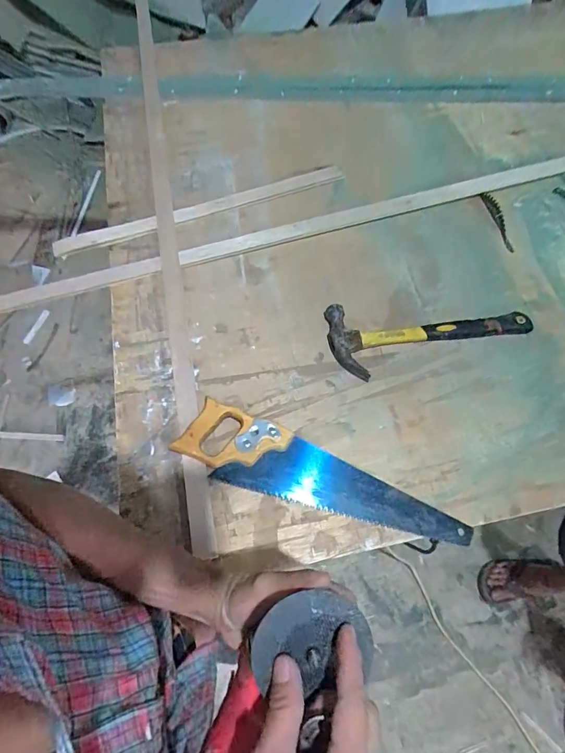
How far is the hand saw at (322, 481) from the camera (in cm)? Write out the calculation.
Endpoints: (186, 429), (471, 540)
True span ≈ 41.6 cm
Apparent span = √((471 − 186)² + (540 − 429)²) = 306 px
Focal length ≈ 410 px
Distance = focal length × true span ÷ apparent span = 410 × 41.6 ÷ 306 = 55.7 cm
